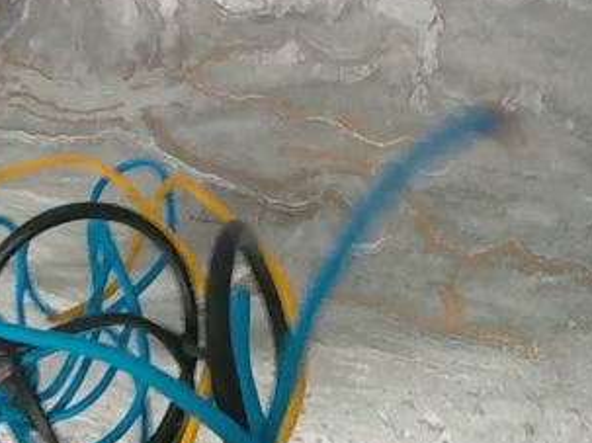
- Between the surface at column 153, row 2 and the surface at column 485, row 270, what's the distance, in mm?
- Approximately 100mm
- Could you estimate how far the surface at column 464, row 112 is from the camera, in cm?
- Approximately 14.8cm
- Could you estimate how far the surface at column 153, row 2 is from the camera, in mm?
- Approximately 182mm
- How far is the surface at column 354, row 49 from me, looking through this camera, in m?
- Approximately 0.158m
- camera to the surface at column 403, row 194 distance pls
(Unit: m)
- Approximately 0.155m
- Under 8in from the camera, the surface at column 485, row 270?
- Yes
